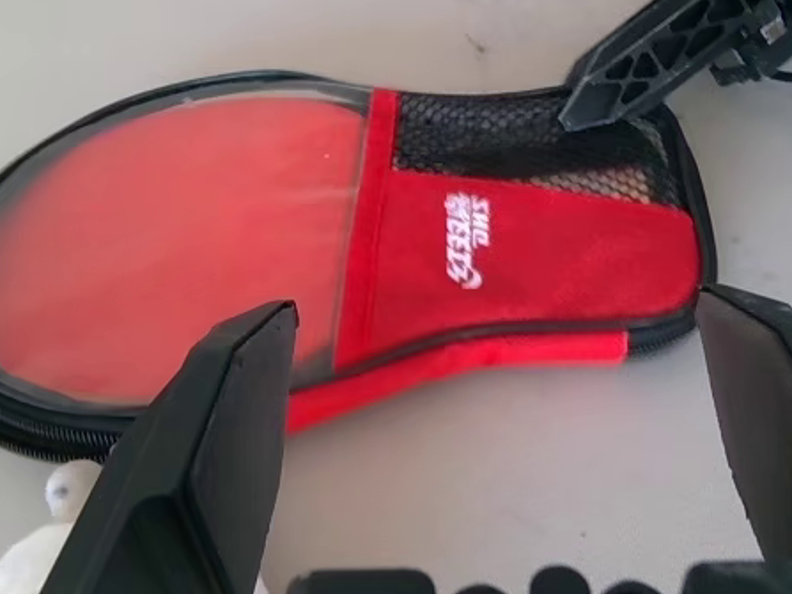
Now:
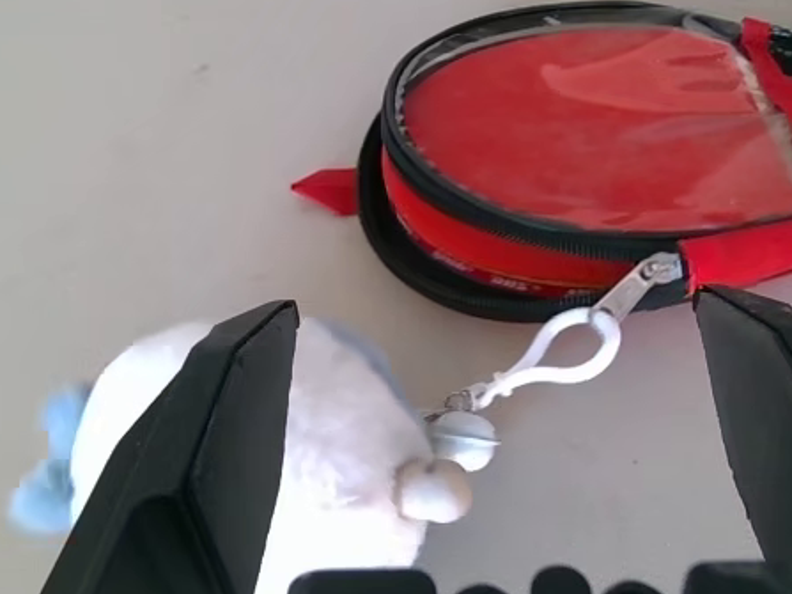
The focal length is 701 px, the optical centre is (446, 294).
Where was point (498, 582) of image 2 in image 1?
out of view
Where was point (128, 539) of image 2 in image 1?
on the gripper
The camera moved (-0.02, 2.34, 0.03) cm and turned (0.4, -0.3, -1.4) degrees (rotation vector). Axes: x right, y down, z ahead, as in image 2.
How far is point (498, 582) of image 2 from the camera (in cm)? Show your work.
Match in image 1: out of view, so can't triangulate
Depth ≈ 19.5 cm
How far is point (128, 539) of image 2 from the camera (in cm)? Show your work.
Match in image 1: it moves with the camera, so can't triangulate
Depth ≈ 7.3 cm
